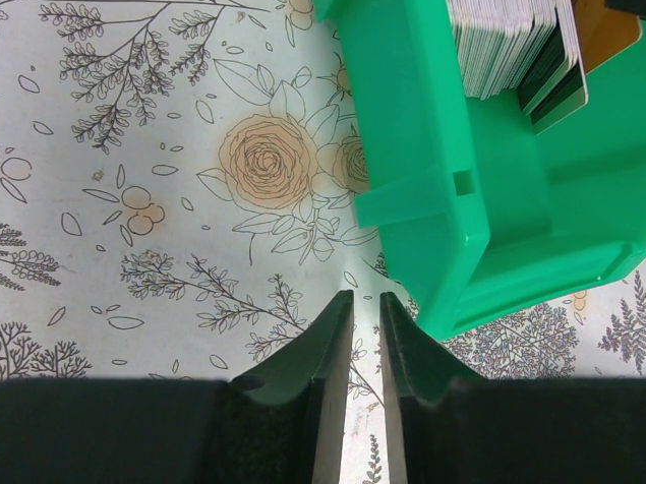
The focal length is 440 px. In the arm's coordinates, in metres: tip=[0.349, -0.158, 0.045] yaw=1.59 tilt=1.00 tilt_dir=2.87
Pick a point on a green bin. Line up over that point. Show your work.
Green bin: at (519, 217)
Where the gripper would land: (330, 294)
Gap right in the picture ≈ 0.099 m
Gap up in the picture ≈ 0.037 m
Picture right, in the arm's axes = (cos(yaw), sin(yaw)) = (cos(1.59), sin(1.59)) = (-0.019, 1.000)
Picture up, in the arm's axes = (-sin(yaw), cos(yaw)) = (-1.000, -0.019)
Move = gap right * picture right + gap up * picture up = 0.099 * (-0.019, 1.000) + 0.037 * (-1.000, -0.019) = (-0.039, 0.098) m
Goal = tip + move = (0.349, -0.158) + (-0.039, 0.098) = (0.310, -0.060) m
Distance to move = sqrt((-0.039)^2 + 0.098^2) = 0.105 m
Lined up already (within 0.02 m)? 0.105 >= 0.02, so no
